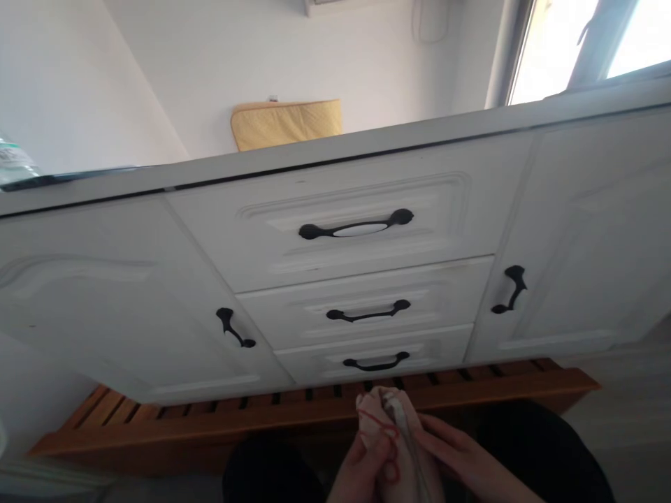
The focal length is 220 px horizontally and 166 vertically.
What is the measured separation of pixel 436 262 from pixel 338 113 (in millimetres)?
2150

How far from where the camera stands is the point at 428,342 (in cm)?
47.5

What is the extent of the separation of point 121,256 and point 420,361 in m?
0.634

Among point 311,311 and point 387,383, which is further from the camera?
point 387,383

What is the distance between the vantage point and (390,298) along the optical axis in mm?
368

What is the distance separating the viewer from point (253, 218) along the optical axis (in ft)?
0.816

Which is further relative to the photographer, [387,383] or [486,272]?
[387,383]

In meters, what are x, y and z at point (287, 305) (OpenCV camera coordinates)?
(-0.079, 0.119, 0.356)

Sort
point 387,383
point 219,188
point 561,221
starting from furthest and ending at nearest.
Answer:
1. point 387,383
2. point 561,221
3. point 219,188

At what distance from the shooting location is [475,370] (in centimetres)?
61.5

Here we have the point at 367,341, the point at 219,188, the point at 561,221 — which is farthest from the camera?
the point at 367,341

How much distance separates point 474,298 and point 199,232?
45.3cm

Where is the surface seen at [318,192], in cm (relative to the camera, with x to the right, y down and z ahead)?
(-1.9, -8.6, 23.6)

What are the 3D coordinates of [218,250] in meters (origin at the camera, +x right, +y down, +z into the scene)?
(-0.153, -0.003, 0.272)

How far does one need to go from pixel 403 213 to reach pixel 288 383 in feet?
1.958

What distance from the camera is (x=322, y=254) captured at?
29.0 cm

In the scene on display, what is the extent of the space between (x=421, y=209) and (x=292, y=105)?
81.73 inches

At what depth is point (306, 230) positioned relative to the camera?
257mm

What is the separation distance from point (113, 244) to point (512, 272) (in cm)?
56.2

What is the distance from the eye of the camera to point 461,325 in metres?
0.448

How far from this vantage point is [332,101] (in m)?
1.700

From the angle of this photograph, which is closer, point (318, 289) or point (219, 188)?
point (219, 188)

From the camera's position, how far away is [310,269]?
0.303m
